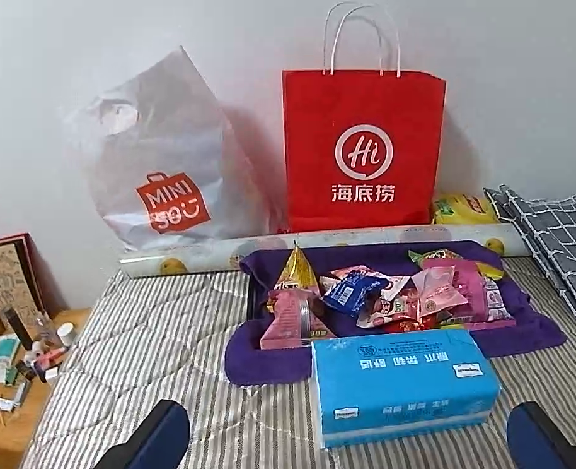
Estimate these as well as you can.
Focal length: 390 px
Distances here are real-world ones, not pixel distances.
Straight-line distance, the spot at pixel <509, 401> to the spot at pixel <372, 66>: 52.2cm.
Comparing how far the spot at pixel <389, 353> and the spot at pixel <188, 365> are from the camera, the nearer is the spot at pixel <389, 353>.
Between the spot at pixel <81, 357> and the spot at pixel <412, 82>, the one lying at greater depth is the spot at pixel <412, 82>.
In terms of distance to the camera, between the spot at pixel <509, 401> and the spot at pixel <452, 303> the larger belongs to the spot at pixel <452, 303>.
Measured point to point, the spot at pixel <412, 82> and the spot at pixel <188, 365> are 45.7cm apart.
From the viewpoint of this photo, the spot at pixel <372, 66> is 58.0cm away.
